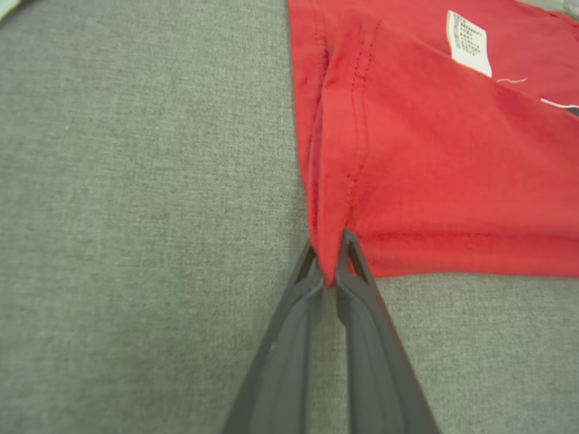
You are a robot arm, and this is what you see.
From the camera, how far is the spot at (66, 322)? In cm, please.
approx. 8.8 centimetres
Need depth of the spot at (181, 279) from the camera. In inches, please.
approx. 3.7 inches
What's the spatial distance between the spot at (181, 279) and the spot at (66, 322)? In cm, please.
approx. 3.2 centimetres
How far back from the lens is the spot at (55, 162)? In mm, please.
approx. 101 millimetres
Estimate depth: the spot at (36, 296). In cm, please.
approx. 8.9 centimetres
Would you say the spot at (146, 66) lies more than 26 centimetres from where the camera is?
no
